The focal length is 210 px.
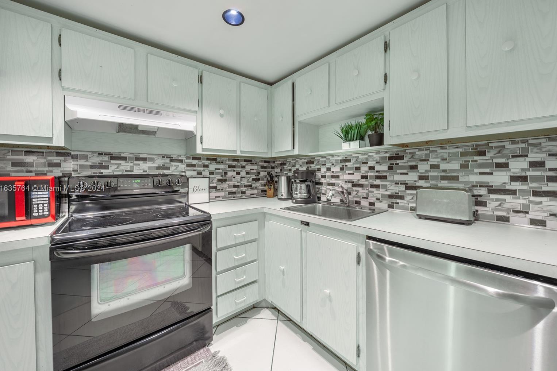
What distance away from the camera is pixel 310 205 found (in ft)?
6.68

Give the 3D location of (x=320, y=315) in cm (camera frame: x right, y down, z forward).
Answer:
(30, 91, 148)

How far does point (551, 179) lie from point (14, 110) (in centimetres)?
308

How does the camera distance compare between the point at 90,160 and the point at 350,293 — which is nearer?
the point at 350,293

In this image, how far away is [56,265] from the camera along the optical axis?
43.1 inches

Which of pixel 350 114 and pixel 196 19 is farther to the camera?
pixel 350 114

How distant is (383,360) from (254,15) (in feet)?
7.44

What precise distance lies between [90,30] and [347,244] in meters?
2.26

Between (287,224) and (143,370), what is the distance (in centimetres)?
130

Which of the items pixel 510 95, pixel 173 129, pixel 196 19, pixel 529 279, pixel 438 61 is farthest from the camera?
pixel 173 129

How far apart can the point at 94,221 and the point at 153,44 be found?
4.90 feet

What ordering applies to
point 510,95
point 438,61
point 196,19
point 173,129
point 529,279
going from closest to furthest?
point 529,279
point 510,95
point 438,61
point 196,19
point 173,129

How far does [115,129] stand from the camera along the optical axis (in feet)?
5.59

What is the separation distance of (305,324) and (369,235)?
94cm

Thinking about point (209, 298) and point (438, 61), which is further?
point (209, 298)

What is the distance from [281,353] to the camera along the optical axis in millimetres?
1514

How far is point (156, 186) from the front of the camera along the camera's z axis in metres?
1.95

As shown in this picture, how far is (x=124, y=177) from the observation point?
5.93 feet

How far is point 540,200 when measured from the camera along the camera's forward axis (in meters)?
1.16

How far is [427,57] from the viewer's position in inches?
50.5

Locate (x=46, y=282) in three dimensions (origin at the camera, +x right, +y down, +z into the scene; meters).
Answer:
(-1.19, 0.50, 1.10)

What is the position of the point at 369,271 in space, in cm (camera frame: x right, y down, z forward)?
(51, 48, 119)

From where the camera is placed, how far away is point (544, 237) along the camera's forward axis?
99cm
